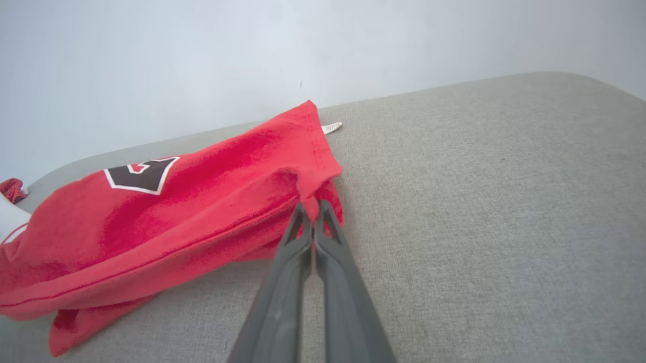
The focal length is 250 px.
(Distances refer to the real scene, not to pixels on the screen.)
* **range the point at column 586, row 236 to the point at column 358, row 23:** 17.9 inches
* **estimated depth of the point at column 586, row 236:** 5.9 inches
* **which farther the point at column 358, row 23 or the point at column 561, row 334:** the point at column 358, row 23
